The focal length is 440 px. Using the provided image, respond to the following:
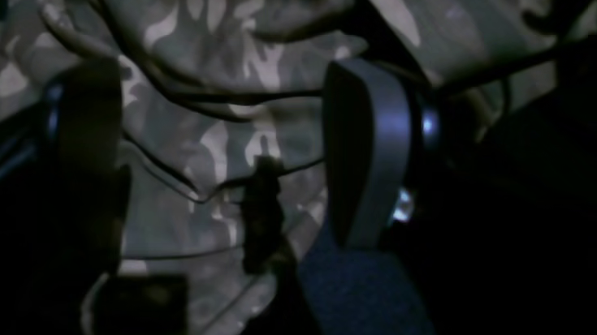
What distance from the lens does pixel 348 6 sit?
0.628ft

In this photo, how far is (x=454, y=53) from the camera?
0.189 m

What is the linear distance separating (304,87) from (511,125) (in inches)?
3.87

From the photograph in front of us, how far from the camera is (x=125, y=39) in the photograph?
7.67 inches

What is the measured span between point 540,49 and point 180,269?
0.181 m

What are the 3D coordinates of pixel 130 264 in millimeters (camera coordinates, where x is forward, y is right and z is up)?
(189, -73, -43)

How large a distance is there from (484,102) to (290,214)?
101 mm

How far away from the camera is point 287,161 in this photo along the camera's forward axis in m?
0.197

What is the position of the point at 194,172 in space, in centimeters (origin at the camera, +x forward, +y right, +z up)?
(19.1, -4.6, -0.2)

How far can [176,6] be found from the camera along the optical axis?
195mm

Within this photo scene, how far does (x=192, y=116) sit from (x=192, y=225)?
0.049 metres

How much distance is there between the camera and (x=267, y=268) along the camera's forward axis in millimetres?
194

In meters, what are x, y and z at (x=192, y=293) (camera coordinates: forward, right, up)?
(0.189, -0.046, -0.053)

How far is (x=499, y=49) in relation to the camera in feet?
0.633

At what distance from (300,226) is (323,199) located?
0.053ft

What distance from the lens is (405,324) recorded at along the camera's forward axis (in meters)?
0.192

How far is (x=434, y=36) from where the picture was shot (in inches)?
7.36

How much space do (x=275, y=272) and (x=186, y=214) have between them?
0.150ft
